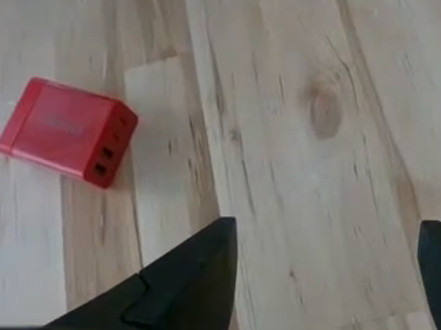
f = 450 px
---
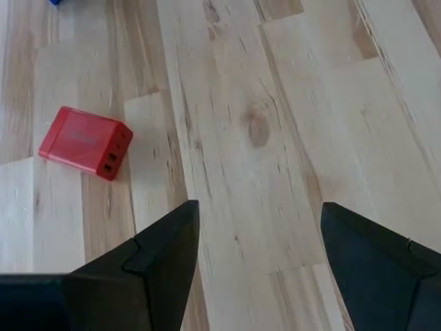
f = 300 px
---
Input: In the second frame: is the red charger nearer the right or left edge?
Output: left
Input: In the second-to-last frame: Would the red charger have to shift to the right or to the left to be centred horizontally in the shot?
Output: right
